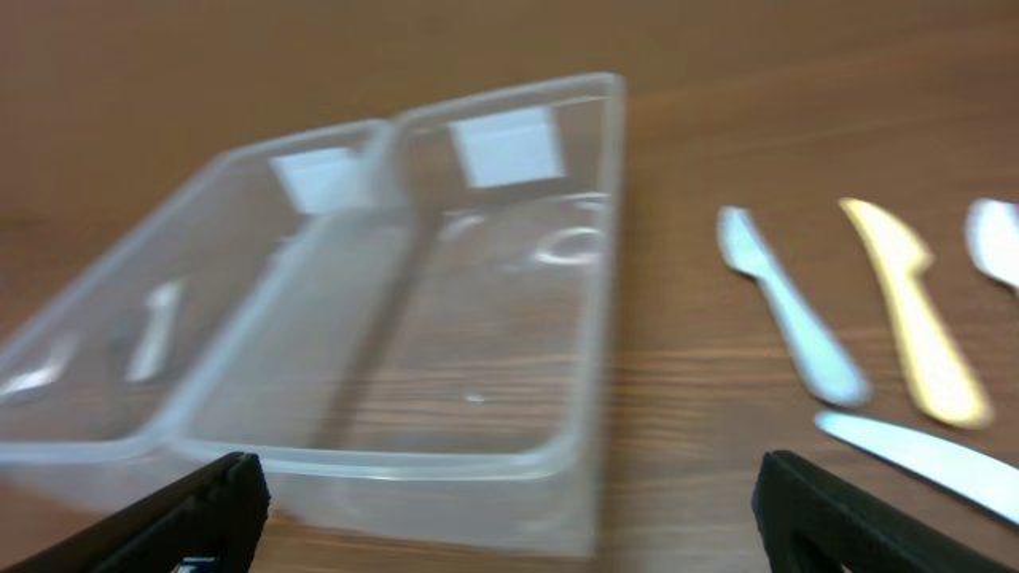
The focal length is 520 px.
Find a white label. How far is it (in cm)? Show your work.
Position in the image: (507, 142)
Edge pixels: (460, 157), (557, 140)
Apparent size = √((557 − 460)² + (157 − 140)²) = 98 px
Physical size ≈ 8.5 cm
Depth = focal length × physical size ÷ apparent size = 520 × 8.5 ÷ 98 = 45.1 cm
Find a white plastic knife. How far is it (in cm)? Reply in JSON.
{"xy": [967, 471], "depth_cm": 21.0}
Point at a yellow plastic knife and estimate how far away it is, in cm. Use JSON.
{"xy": [946, 389], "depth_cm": 23.8}
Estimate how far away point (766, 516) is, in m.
0.09
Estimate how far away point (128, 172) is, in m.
0.76
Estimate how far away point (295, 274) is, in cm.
30.1
